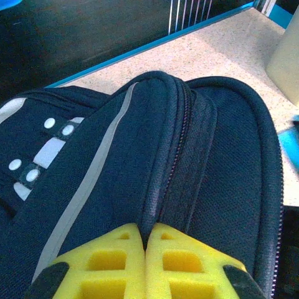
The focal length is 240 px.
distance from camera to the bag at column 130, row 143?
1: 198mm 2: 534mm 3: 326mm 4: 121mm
4
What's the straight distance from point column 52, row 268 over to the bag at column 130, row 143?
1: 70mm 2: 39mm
1
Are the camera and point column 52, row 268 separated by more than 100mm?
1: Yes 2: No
2
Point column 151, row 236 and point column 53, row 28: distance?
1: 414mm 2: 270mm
1
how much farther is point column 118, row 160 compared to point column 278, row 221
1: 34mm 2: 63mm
1
